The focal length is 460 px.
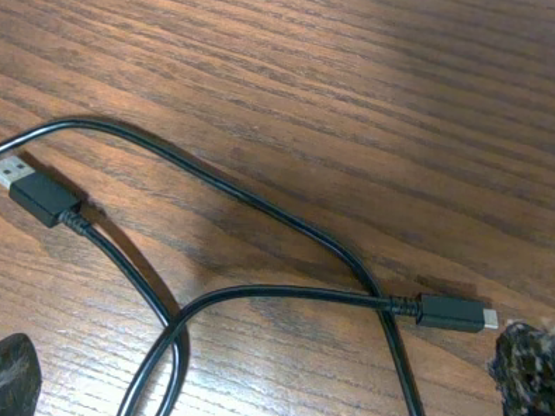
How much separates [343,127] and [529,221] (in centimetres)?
7.5

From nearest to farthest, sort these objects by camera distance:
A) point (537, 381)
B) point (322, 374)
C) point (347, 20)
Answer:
point (537, 381) < point (322, 374) < point (347, 20)

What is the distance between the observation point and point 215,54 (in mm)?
179

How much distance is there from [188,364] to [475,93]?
14.6cm

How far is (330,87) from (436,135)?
4.3 centimetres

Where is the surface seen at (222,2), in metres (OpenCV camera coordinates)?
(-0.022, -0.083, 0.183)

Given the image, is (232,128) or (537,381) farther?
(232,128)

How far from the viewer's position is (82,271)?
166mm

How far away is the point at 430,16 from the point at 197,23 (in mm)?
91

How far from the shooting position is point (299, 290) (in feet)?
0.532

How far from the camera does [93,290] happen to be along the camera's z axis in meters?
0.165

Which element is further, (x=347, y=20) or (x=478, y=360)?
(x=347, y=20)

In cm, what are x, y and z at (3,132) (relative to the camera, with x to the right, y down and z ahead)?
(-10.9, -3.0, 17.5)

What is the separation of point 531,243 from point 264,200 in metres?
0.097

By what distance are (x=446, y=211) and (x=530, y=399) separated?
9.1 centimetres

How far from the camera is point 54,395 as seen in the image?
159mm

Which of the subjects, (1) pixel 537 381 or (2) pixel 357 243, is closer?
(1) pixel 537 381

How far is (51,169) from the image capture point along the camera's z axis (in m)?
0.173

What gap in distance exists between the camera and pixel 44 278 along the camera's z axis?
16.6 cm

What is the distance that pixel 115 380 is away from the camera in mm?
160

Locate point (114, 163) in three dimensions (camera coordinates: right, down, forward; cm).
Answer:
(-6.3, -1.7, 17.3)

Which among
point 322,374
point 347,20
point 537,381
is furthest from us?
point 347,20

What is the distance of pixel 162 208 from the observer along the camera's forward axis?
0.557 feet
